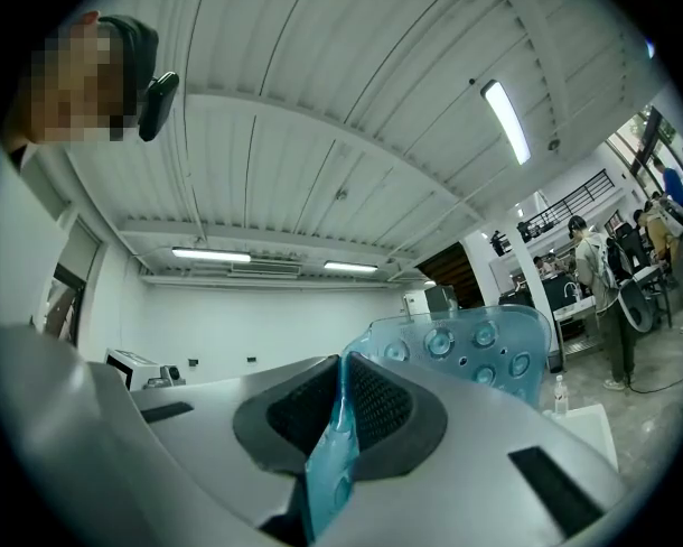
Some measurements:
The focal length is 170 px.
The image puts the point at x=222, y=278 at a depth of 2.79 m.
The image puts the point at x=274, y=229 at a depth of 2.35 m.
The image puts the point at x=310, y=332 at a depth of 3.58 m.
The image puts the point at x=433, y=249 at a depth of 3.37 m.
The image puts the point at x=480, y=278 at a depth of 2.65 m.
The image puts the point at x=190, y=304 at a depth of 2.64 m.
The segment joining the point at x=190, y=304 and the point at x=480, y=278 has a length of 5.61 m.
